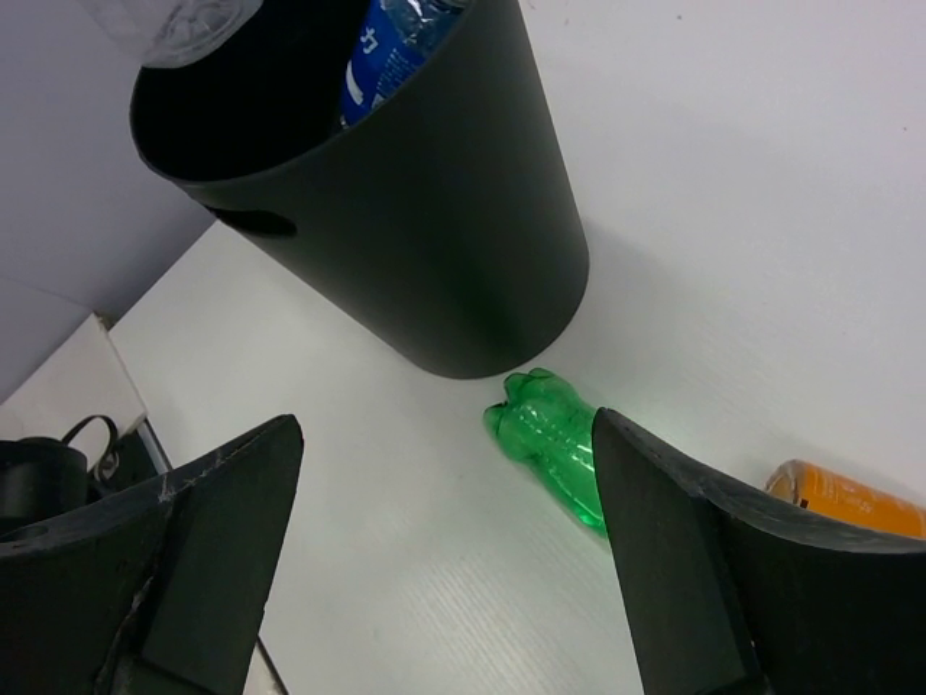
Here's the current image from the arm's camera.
Is the orange bottle seen at (802,484) left or right of the robot hand?
=> right
How far left or right should I steer the arm to line up with the blue label seen at (381,64)? Don't use digits.
=> four centimetres to the left
How far does the TCP still need to travel forward to reach the level of the green bottle seen at (541,427)? Don't use digits.
=> ten centimetres
In order to align with the green bottle seen at (541,427), should the arm translate left or right?
=> right
Report the depth value at the blue label seen at (381,64). Don't use digits.
=> twenty-nine centimetres
find the forward offset of the orange bottle seen at (802,484) from the fingertips along the gripper's axis
Don't use digits.
=> four centimetres
